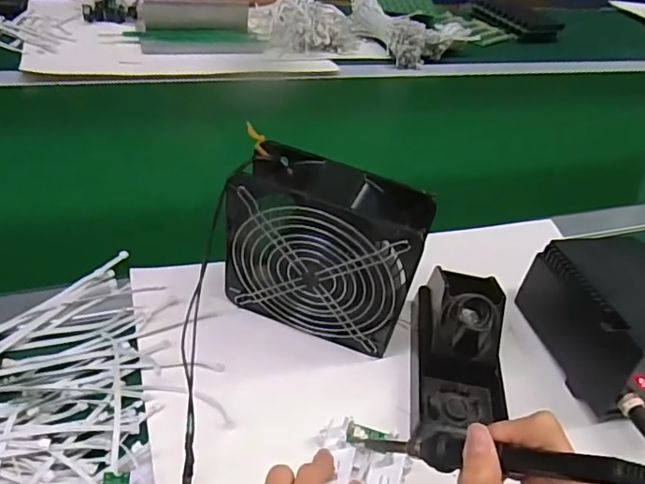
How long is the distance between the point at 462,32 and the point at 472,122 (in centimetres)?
63.6

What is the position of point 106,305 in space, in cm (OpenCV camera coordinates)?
(-18.8, 5.5, 46.7)

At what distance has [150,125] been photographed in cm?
122.8

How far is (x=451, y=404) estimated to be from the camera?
434 millimetres

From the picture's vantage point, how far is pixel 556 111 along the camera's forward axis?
4.904 ft

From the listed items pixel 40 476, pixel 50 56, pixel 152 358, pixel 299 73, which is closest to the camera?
pixel 40 476

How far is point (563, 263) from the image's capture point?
47.9 cm

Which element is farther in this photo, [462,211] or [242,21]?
[462,211]

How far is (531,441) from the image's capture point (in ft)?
0.957

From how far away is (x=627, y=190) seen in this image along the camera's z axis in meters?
1.434

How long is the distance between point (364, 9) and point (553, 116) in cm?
77.9

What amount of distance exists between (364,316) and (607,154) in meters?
1.287

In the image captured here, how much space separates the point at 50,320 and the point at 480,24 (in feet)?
3.337

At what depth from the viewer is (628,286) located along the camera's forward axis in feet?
1.434

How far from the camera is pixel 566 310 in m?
0.473

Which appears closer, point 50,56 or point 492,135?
point 50,56

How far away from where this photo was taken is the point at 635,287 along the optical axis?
1.440ft

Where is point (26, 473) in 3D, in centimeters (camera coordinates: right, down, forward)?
(-18.3, 14.3, 33.2)

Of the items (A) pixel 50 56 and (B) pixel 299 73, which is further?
(B) pixel 299 73

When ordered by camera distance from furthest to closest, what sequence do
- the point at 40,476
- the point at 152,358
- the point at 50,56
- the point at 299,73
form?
the point at 299,73
the point at 50,56
the point at 152,358
the point at 40,476

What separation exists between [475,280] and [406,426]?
0.473 ft

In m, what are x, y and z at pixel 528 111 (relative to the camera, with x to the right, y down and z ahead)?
(0.588, -0.372, 1.534)

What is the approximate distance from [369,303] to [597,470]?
195 mm
